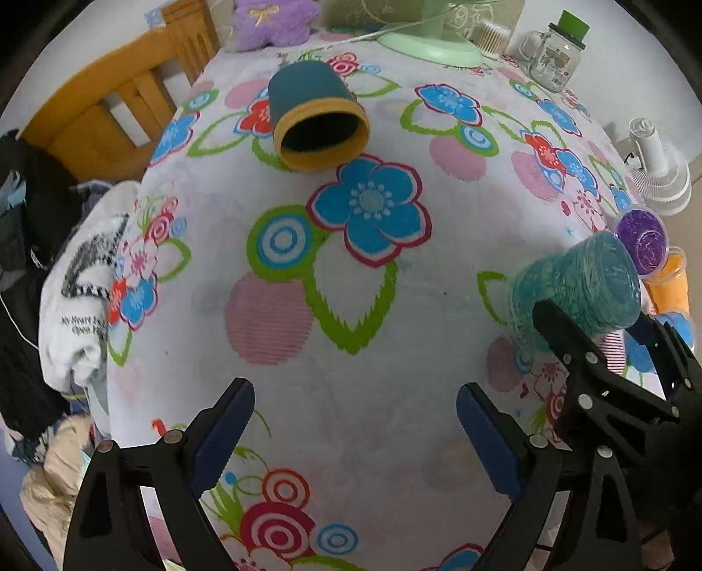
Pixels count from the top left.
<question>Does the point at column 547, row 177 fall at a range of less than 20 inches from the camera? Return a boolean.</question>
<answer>True</answer>
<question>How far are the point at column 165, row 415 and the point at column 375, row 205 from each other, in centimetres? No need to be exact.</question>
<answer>Approximately 21 centimetres</answer>
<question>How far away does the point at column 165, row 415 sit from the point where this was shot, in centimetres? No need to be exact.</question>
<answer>Approximately 14 centimetres</answer>
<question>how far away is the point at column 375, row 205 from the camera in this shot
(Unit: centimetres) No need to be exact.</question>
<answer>Approximately 18 centimetres</answer>
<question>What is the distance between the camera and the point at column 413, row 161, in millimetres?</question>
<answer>Approximately 192 millimetres</answer>
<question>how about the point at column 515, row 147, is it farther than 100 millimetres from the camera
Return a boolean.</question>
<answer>True</answer>
